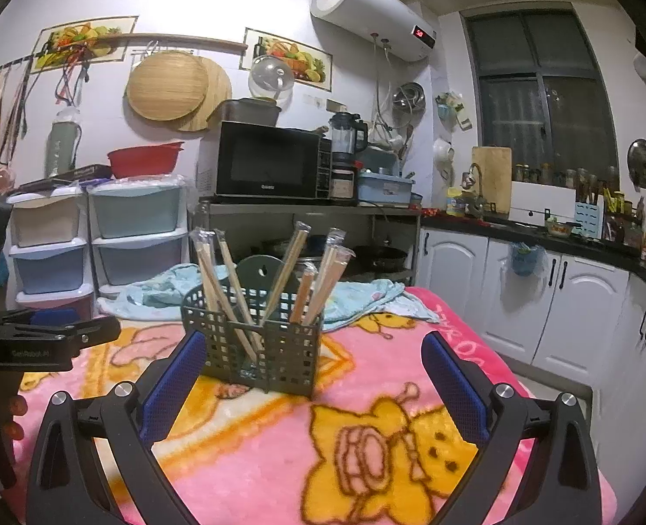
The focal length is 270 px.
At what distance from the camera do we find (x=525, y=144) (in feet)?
4.60

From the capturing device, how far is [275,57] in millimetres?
1097

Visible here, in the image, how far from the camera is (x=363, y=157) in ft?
4.42

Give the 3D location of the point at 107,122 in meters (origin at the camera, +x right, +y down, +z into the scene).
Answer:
(-0.900, -0.591, 0.729)

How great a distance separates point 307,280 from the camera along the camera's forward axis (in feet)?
0.84

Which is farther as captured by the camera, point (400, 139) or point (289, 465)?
point (400, 139)

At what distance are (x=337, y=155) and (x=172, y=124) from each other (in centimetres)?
75.1

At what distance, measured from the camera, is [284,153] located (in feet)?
2.93

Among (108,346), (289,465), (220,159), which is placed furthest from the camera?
(220,159)

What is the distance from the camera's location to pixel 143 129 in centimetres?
84.2

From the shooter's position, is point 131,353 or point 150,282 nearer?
point 131,353

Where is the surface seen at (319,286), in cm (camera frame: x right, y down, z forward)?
(-0.4, 2.5, 27.7)

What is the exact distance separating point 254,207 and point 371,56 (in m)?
1.52

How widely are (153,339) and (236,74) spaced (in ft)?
4.08

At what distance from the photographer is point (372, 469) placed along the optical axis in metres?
0.20

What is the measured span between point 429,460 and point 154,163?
3.147 feet

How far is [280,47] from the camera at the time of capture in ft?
3.62

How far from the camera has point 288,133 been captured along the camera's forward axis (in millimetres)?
881

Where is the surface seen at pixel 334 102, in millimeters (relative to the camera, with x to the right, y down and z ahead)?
(75, -953, 1394)

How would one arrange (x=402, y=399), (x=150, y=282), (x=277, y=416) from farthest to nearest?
(x=150, y=282)
(x=402, y=399)
(x=277, y=416)

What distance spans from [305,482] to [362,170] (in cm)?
126.4

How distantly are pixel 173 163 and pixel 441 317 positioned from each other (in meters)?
0.93

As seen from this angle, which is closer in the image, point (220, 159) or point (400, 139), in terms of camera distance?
point (220, 159)
